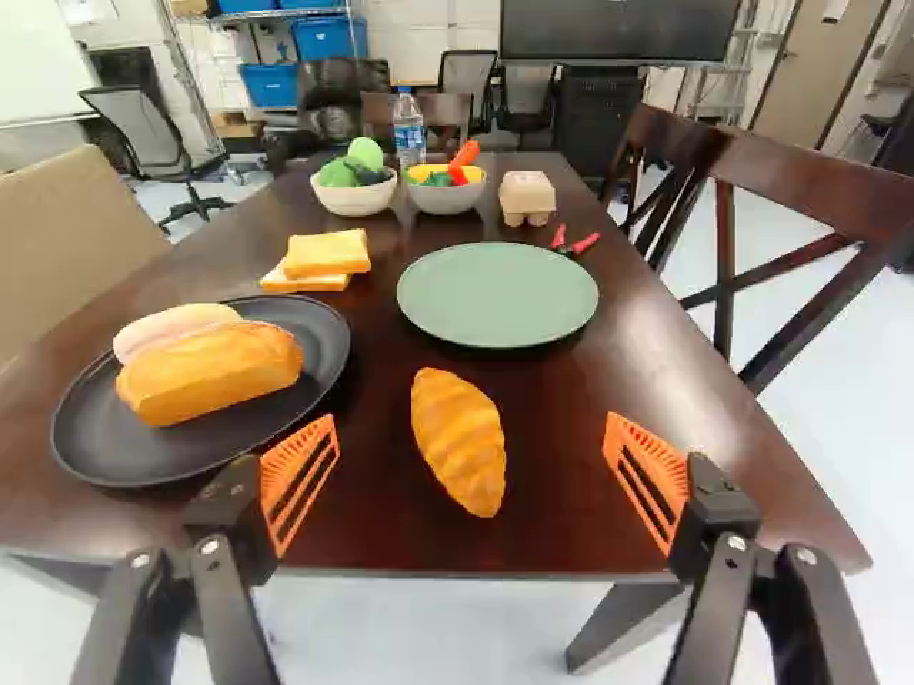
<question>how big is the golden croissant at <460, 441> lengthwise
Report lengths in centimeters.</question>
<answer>9.7cm</answer>
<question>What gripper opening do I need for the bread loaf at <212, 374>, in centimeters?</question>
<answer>7.0cm</answer>
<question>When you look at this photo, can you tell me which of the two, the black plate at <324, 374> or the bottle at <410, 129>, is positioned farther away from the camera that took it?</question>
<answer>The bottle</answer>
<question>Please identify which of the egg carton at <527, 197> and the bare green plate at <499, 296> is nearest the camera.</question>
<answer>The bare green plate</answer>
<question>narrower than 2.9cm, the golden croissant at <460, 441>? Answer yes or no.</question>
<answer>No</answer>
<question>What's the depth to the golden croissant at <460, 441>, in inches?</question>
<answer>9.4in</answer>
